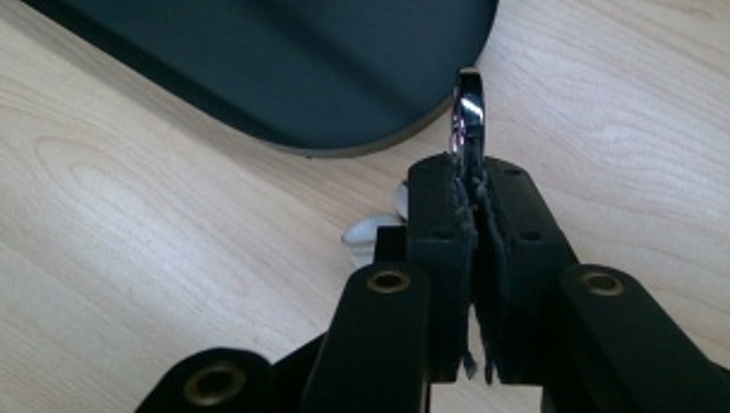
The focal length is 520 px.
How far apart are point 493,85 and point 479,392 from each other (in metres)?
0.141

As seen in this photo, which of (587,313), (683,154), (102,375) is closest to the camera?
(587,313)

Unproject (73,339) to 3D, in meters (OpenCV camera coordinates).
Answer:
(-0.132, 0.061, 0.256)

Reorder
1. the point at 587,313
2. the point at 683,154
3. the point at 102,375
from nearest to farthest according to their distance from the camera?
the point at 587,313 < the point at 683,154 < the point at 102,375

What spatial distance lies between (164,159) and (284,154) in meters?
0.057

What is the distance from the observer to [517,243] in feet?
0.257

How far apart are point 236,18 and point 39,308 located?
0.163m

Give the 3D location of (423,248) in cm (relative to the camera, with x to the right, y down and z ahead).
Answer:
(1.0, 0.7, 8.3)

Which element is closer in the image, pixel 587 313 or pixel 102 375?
pixel 587 313

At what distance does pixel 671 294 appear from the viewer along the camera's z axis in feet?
0.742

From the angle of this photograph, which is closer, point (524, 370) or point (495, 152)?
point (524, 370)

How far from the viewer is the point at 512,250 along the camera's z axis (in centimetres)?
7.9

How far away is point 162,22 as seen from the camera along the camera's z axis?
0.840 ft

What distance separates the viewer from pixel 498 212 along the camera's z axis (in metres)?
0.090

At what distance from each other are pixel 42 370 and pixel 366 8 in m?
0.224

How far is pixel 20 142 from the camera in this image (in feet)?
0.863

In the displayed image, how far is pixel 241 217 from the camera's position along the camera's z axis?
25.0 cm

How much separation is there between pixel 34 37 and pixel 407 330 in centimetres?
27.5

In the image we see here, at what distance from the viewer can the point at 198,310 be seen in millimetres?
250

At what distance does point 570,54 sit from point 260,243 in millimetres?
171

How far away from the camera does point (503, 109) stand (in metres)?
0.238

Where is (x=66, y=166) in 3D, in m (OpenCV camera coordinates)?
(-0.139, -0.019, 0.260)
